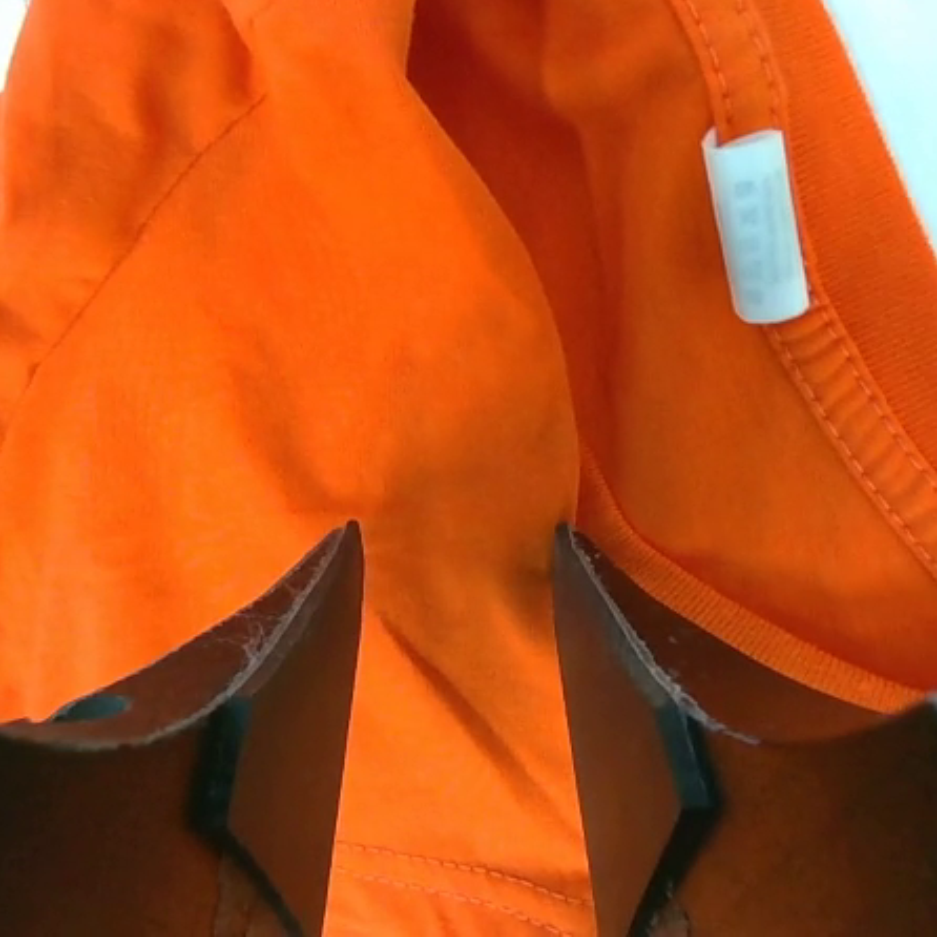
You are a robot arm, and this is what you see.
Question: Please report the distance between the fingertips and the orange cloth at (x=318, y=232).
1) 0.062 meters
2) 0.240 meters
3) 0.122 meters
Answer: 1)

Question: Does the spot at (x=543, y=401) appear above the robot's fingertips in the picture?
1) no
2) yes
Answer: 2)

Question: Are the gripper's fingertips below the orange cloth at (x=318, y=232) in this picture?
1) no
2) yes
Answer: 2)

